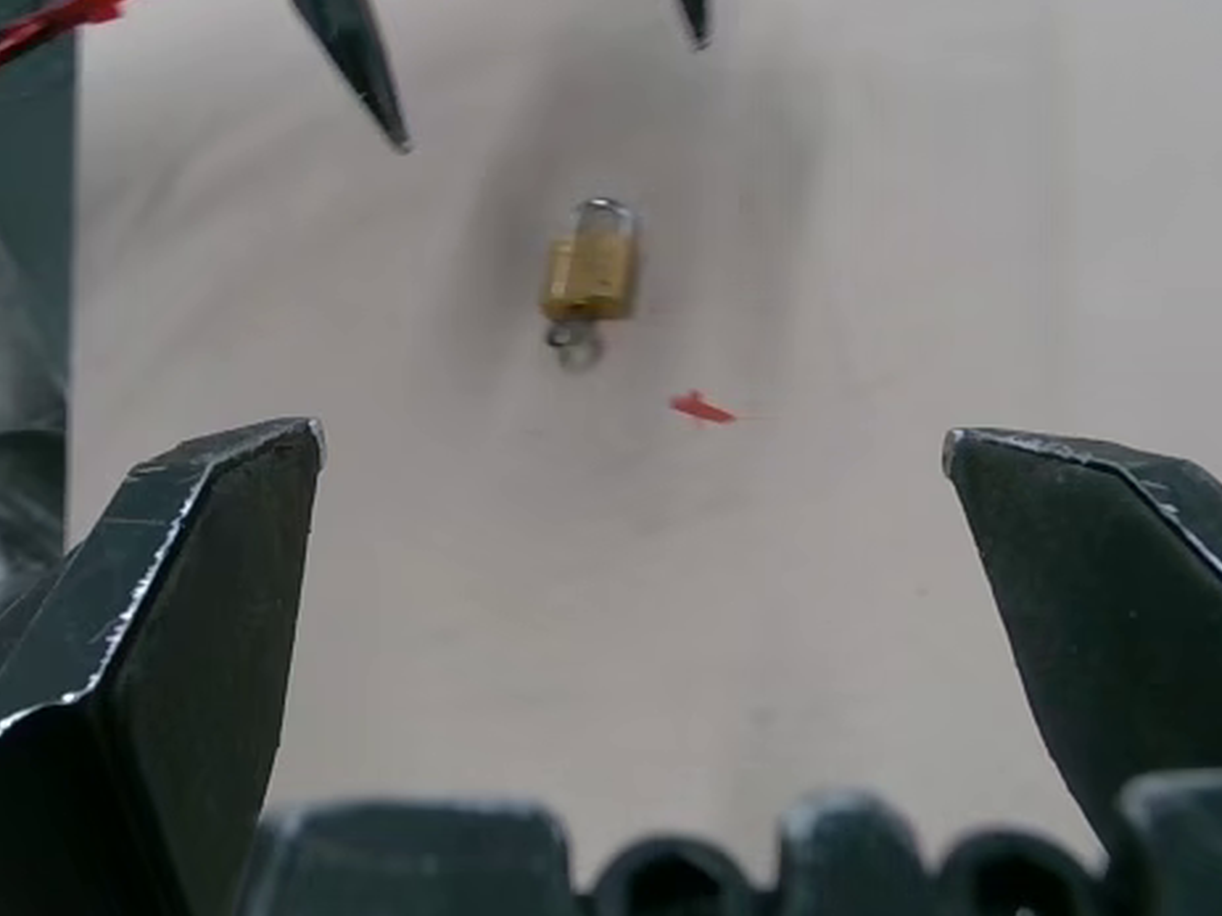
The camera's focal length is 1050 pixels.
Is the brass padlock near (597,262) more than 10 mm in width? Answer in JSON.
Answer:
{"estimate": true}
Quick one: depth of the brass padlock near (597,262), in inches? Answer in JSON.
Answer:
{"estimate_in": 10.5}
